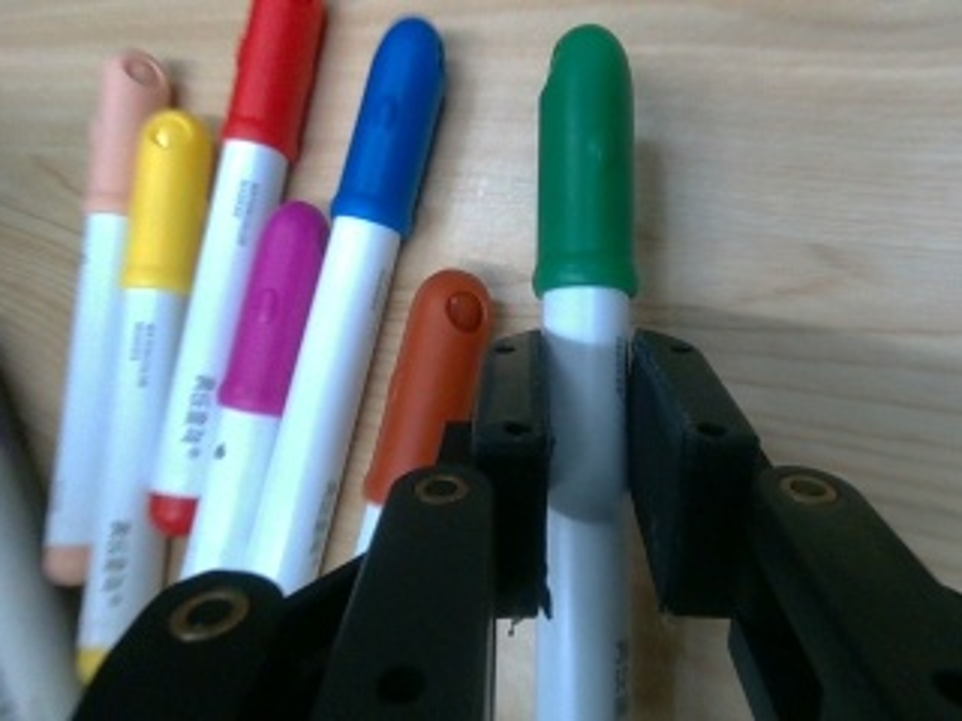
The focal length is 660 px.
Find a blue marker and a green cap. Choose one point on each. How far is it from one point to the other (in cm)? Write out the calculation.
Blue marker: at (374, 202), depth ≈ 13.5 cm
Green cap: at (587, 97), depth ≈ 9.8 cm
Difference across the image ≈ 4.1 cm
Depth difference = 13.5 − 9.8 = 3.7 cm
Straight-line distance = √(difference across the image² + depth difference²) = √(4.1² + 3.7²) = 5.5 cm
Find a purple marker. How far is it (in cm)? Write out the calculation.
Pixel: (281, 280)
Edge pixels: (224, 384), (285, 400)
Span in the image = √((285 − 224)² + (400 − 384)²) = 63 px
Real span ≈ 1.4 cm
Distance from the camera = focal length × real span ÷ span in the image = 660 × 1.4 ÷ 63 = 14.7 cm
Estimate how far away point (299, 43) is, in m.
0.156
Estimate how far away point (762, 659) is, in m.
0.069
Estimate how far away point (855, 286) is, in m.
0.115
